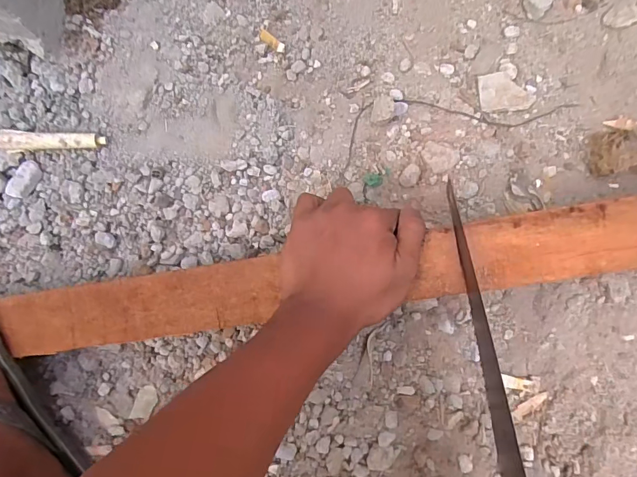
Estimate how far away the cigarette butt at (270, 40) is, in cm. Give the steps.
Opposite edges: (259, 32), (284, 50)
Actual size ≈ 3.2 cm
Size in pixels = √((284 - 259)² + (50 - 32)²) = 31 px
Focal length ≈ 420 px
Depth = focal length · actual size / size in pixels = 420 · 3.2 / 31 = 43.4 cm
